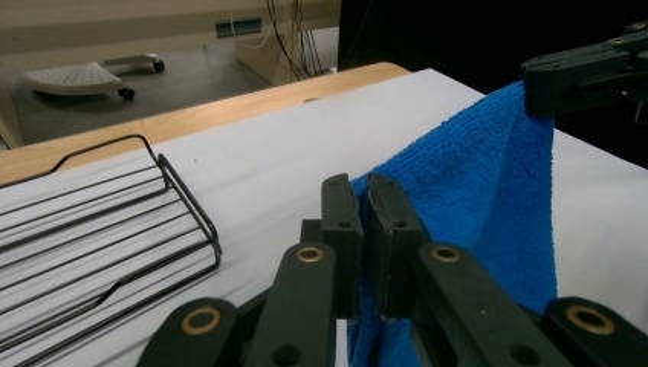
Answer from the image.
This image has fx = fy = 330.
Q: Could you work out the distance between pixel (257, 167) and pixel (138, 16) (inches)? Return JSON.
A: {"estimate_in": 45.6}
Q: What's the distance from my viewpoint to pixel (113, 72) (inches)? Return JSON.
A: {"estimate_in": 70.1}
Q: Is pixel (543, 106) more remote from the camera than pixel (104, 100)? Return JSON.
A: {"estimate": false}
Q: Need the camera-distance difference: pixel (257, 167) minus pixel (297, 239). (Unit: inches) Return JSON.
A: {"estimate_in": 2.7}
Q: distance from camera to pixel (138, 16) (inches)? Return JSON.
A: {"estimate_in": 46.0}
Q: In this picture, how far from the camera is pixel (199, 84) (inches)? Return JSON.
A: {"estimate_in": 70.5}
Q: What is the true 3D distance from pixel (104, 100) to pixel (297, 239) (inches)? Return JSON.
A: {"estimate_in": 66.8}
